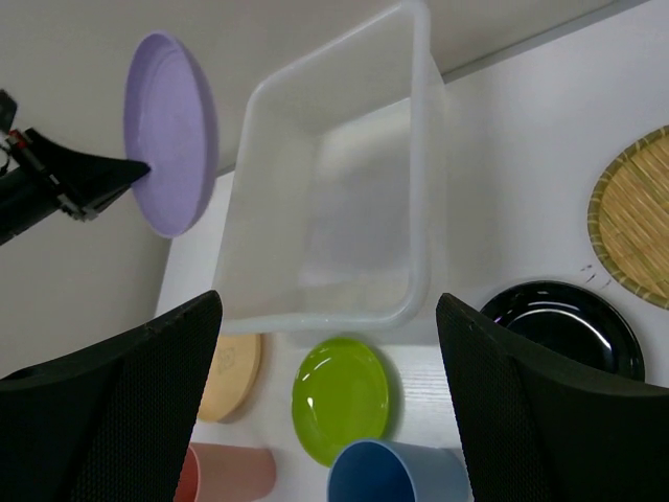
If you rotated the image a half turn, which side of the woven disc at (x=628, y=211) would the red cup be on, left or right?
Right.
Which side, left or right, should the arm veer to deliberately nudge the woven disc?
Right.
If a pan meant to centre the red cup went the right way but far too far, which edge of the view would the red cup drift toward, left or right?
Right.
